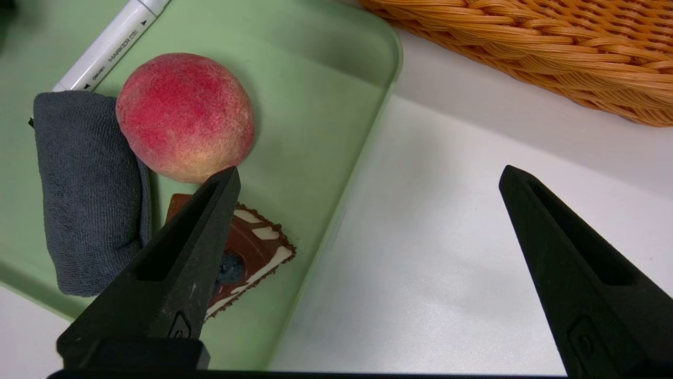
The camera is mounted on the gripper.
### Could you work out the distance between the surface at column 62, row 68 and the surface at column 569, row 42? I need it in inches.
12.8 in.

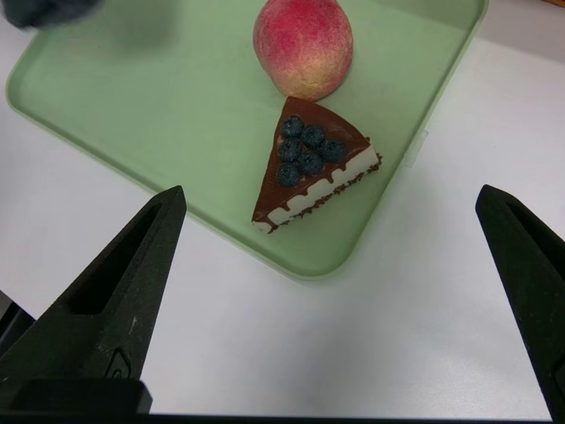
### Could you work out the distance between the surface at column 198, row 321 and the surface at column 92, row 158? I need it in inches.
6.9 in.

